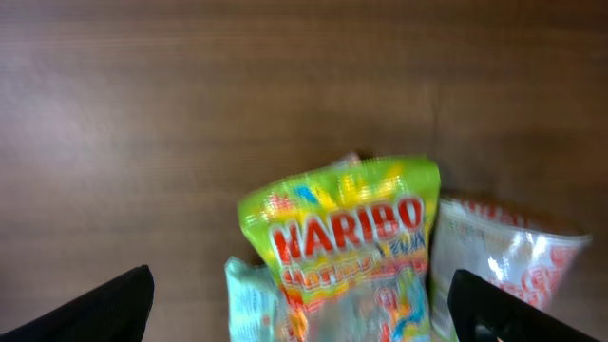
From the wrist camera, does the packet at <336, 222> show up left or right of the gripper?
right
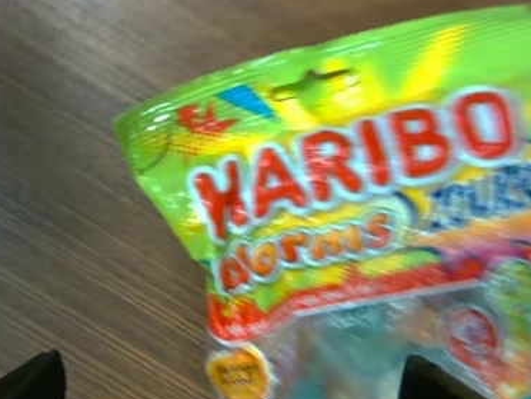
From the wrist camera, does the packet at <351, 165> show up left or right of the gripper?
right
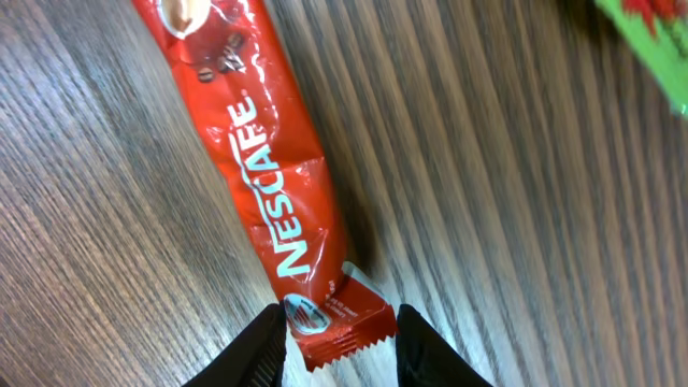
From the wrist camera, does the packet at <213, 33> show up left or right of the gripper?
left
